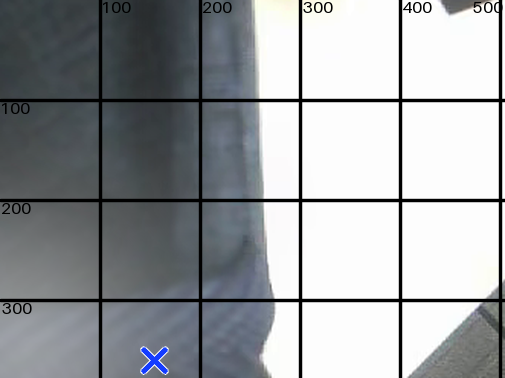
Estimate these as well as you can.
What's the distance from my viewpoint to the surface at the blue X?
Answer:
Approx. 3.5 inches
